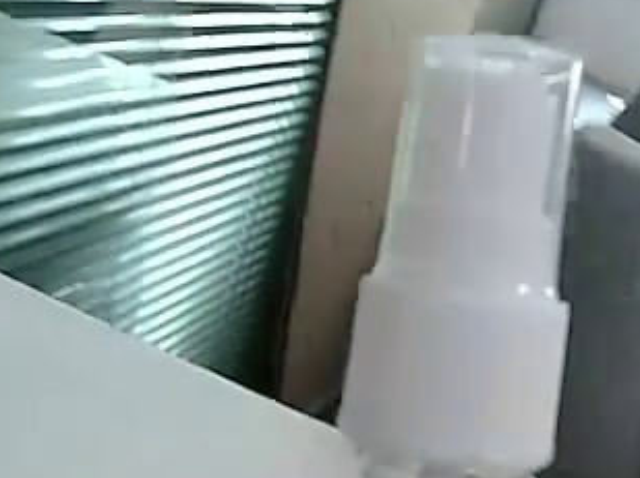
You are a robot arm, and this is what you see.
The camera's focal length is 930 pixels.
Input: How far does pixel (516, 259) lie from the point of view of this shot in cm?
Output: About 12.7 centimetres.
Input: How far does pixel (406, 323) lie from the point of view of this shot in cm?
Output: About 12.7 centimetres.
Input: How far does pixel (222, 462) lie from the point of view of this shot in cm?
Output: About 47.0 centimetres.
Input: How far does pixel (473, 334) lie from the point of view of this shot in cm?
Output: About 12.5 centimetres.
Input: How far does pixel (117, 416) lie from the point of view of this shot in cm?
Output: About 49.2 centimetres.
Input: How far does pixel (612, 472) lie from the point of view of this shot in cm?
Output: About 52.1 centimetres.
